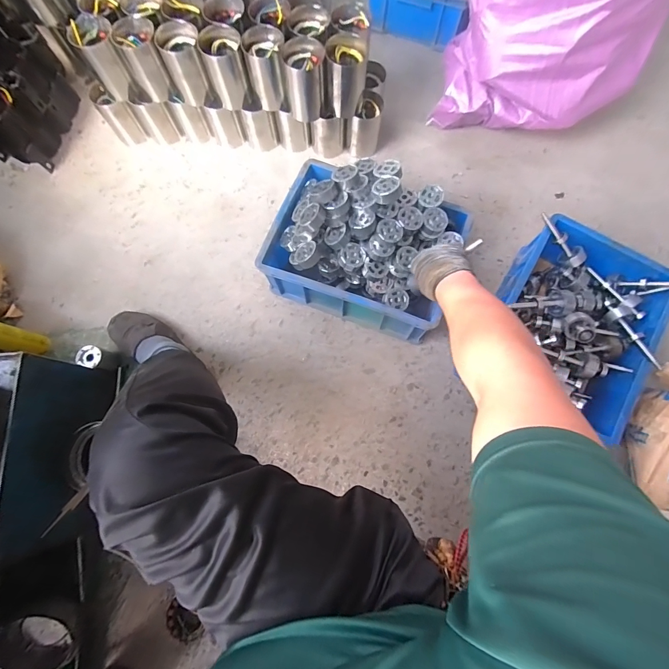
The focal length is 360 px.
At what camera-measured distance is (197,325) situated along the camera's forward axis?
0.860 m

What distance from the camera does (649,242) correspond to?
91.4 centimetres

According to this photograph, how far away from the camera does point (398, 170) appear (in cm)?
66.6

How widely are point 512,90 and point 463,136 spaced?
16.9cm

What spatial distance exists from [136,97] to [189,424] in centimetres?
91.5

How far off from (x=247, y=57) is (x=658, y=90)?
1174mm

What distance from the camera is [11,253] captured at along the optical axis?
87.4 cm

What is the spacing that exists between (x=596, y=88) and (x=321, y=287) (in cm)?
80.3

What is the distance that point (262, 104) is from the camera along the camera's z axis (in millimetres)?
859

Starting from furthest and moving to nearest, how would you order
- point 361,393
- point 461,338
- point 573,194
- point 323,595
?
point 573,194 → point 361,393 → point 461,338 → point 323,595

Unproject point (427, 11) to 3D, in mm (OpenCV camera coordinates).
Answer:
(259, -895, 988)

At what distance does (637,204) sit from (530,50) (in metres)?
0.479

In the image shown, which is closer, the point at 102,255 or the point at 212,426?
the point at 212,426

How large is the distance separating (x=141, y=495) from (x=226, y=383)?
511 mm

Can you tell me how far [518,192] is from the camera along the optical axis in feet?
3.125

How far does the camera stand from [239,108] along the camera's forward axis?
0.872 metres

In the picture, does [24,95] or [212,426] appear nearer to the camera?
[212,426]

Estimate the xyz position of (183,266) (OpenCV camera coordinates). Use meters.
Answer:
(-0.382, -0.172, 0.903)

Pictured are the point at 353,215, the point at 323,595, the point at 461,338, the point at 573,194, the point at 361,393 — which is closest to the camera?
the point at 323,595

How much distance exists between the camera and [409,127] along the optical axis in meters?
0.994

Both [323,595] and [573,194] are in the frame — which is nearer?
[323,595]

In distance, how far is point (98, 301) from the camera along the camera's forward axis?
87.3cm

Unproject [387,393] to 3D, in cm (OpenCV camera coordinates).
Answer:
(12.3, 13.6, 81.8)
